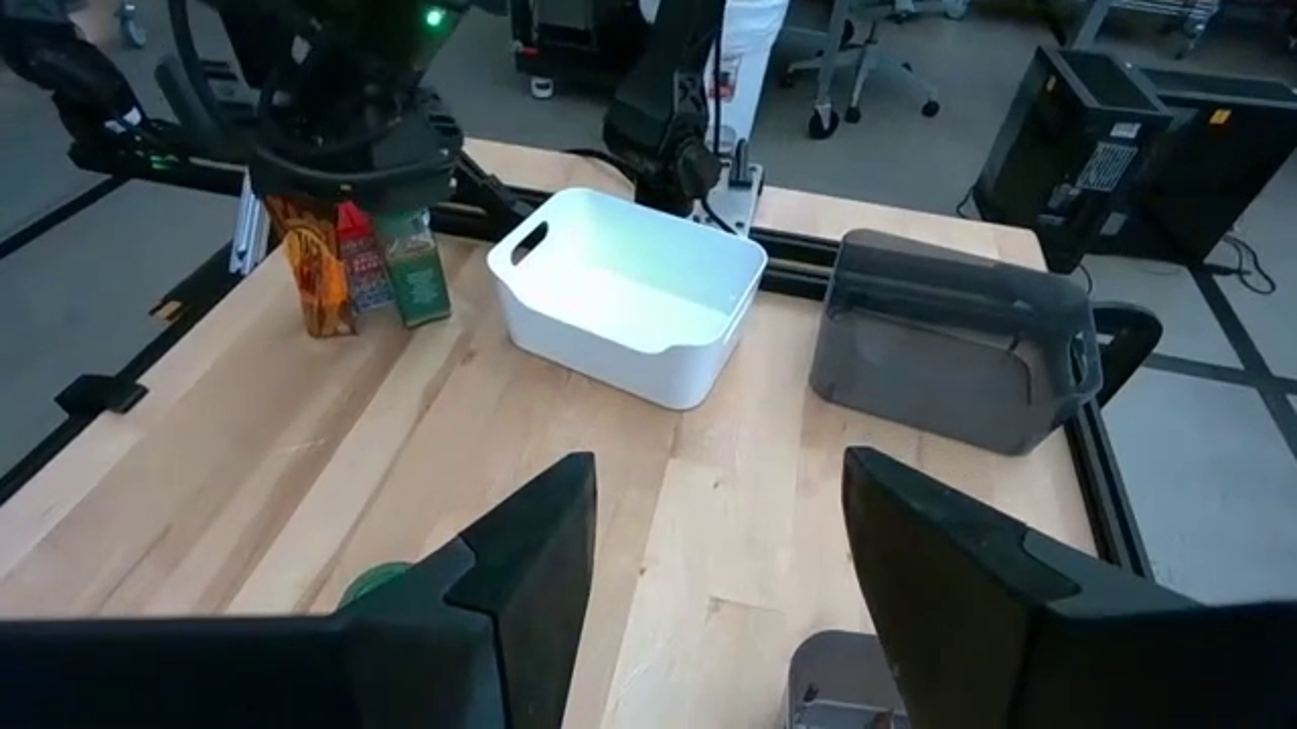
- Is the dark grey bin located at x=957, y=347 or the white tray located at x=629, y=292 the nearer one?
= dark grey bin
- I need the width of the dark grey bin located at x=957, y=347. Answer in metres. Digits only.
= 0.198
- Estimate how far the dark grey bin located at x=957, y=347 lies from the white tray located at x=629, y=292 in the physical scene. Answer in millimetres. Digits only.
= 282
